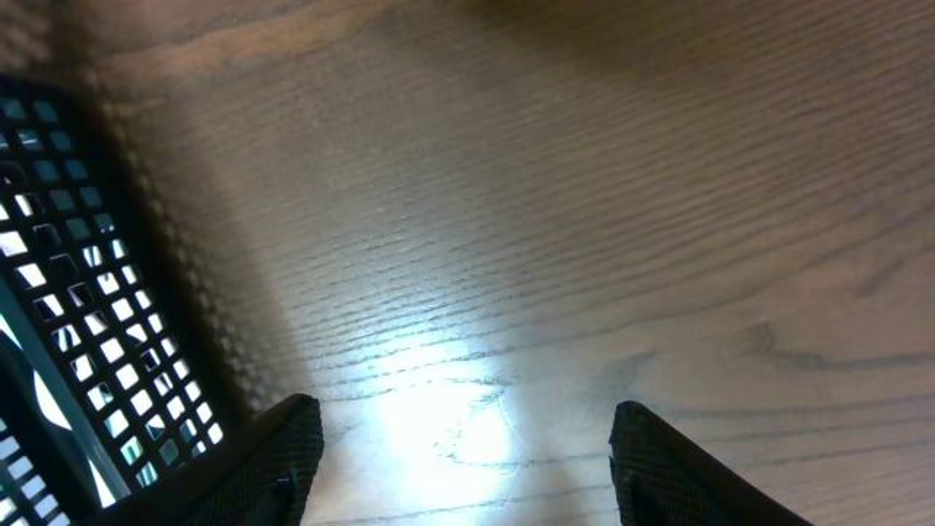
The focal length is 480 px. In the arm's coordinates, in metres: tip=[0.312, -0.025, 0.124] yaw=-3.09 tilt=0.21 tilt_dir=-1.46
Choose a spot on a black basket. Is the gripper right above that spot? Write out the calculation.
Black basket: pixel (105, 329)
Spot straight below the gripper: (468, 270)
Error right in the image ~ -0.143 m
Error up in the image ~ -0.014 m
Image right, in the arm's axes = (cos(yaw), sin(yaw)) = (cos(-3.09), sin(-3.09)) = (-0.999, -0.052)
Image up, in the arm's axes = (-sin(yaw), cos(yaw)) = (0.052, -0.999)
Move = error right * image right + error up * image up = -0.143 * (-0.999, -0.052) + (-0.014) * (0.052, -0.999) = (0.142, 0.021) m
Target = tip + move = (0.312, -0.025) + (0.142, 0.021) = (0.454, -0.004) m
Distance to move = sqrt(0.142**2 + 0.021**2) = 0.144 m
Lined up (within 0.02 m)? 0.144 >= 0.02, so no
